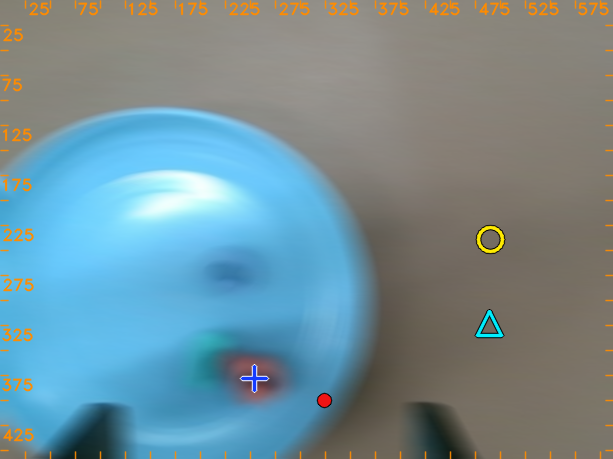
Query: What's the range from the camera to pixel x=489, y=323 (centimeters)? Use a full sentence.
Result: Pixel x=489, y=323 sits 29 cm from the camera.
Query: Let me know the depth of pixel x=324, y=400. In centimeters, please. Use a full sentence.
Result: Relative to the camera, pixel x=324, y=400 sits at a depth of 26 cm.
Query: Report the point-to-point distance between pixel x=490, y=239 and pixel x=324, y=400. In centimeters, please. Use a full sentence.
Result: The segment joining pixel x=490, y=239 and pixel x=324, y=400 has a length of 13 cm.
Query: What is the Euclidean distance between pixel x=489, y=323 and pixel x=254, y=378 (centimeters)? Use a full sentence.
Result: Between pixel x=489, y=323 and pixel x=254, y=378, the distance is 14 cm.
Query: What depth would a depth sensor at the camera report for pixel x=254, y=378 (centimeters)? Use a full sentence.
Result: The range from the camera to pixel x=254, y=378 is 27 cm.
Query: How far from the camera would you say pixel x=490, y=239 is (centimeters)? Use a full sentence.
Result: The estimated depth of pixel x=490, y=239 from the camera is 29 cm.
